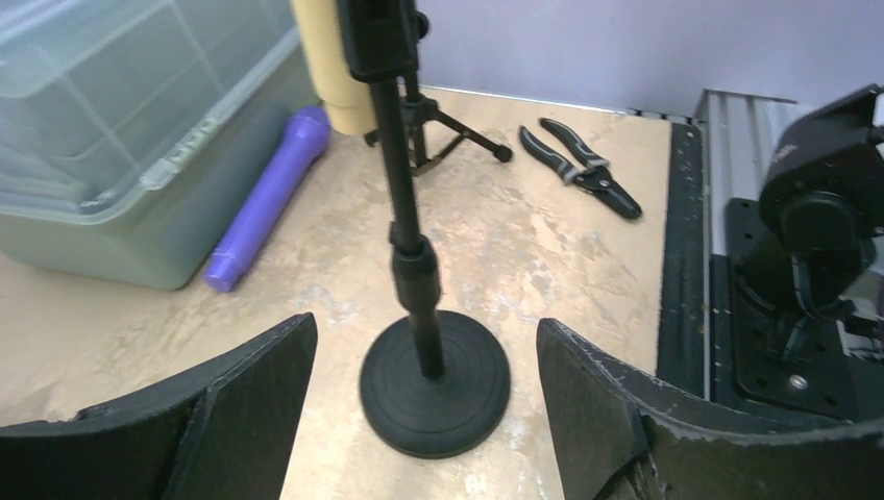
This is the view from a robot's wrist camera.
Turn the picture a quarter turn clockwise: would the purple microphone @ (308,129) be above or below the handle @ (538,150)?

above

Does the purple microphone @ (308,129) lie within pixel columns width / 2 to width?

no

For a time-of-flight sensor at the lens, would the handle or the cream microphone @ (342,93) return its echo earlier? Answer the handle or the cream microphone @ (342,93).

the cream microphone

Is 'go left' good advice for getting the gripper to the handle, judging by the camera view?

no

Suppose a person claims the handle is closer to the lens than the cream microphone @ (342,93). Is that person wrong or right?

wrong

